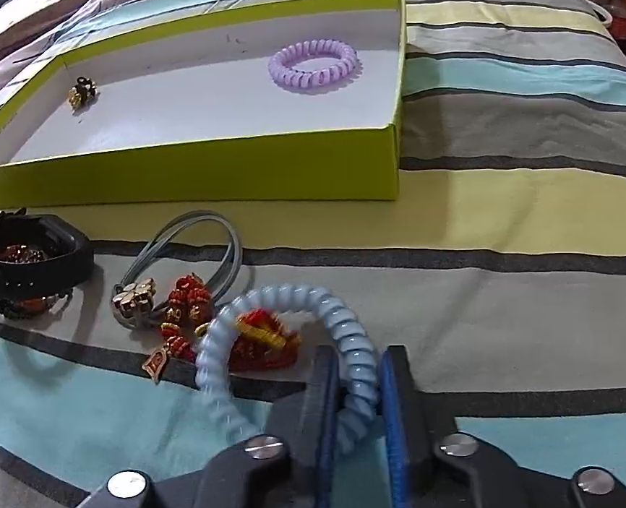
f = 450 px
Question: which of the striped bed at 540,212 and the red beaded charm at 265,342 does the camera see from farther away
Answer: The striped bed, I'd say.

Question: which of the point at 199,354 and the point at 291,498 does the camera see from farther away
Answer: The point at 199,354, I'd say.

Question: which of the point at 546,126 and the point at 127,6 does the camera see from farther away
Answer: The point at 127,6, I'd say.

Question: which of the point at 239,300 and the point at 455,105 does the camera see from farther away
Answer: The point at 455,105, I'd say.

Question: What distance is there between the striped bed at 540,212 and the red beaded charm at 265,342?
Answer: Roughly 109 mm in a straight line.

